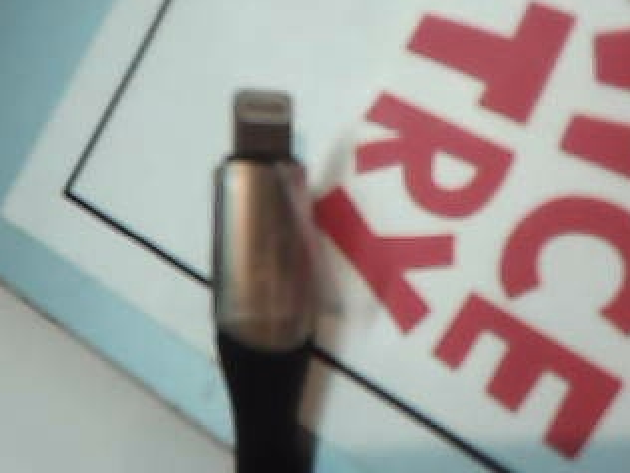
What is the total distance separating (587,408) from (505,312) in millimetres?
11

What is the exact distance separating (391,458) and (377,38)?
4.5 centimetres

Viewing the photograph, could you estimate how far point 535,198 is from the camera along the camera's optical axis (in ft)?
0.29

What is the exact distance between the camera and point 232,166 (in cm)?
8.9

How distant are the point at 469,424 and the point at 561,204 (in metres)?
0.02

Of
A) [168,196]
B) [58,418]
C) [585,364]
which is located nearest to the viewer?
[585,364]

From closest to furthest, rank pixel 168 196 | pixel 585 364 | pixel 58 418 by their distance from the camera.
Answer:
pixel 585 364 < pixel 168 196 < pixel 58 418

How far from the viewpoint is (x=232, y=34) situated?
0.11m

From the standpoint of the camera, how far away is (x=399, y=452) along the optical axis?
0.288 feet

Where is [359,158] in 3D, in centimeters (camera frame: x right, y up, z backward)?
(0.5, 0.8, -9.8)

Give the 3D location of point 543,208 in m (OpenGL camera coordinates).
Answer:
(0.022, 0.003, -0.088)

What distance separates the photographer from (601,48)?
3.54 inches

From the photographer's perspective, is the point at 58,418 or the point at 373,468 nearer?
the point at 373,468

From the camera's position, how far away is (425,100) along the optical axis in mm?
96

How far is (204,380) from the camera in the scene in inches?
3.90

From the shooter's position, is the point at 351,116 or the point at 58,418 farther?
the point at 58,418

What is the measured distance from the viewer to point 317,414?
0.303 feet

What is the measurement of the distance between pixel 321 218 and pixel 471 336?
0.068ft

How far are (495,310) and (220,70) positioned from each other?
0.04m

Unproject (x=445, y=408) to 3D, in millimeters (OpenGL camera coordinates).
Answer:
(12, -16, -87)

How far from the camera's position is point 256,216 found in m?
0.09

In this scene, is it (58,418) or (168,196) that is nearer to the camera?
(168,196)

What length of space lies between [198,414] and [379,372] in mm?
22
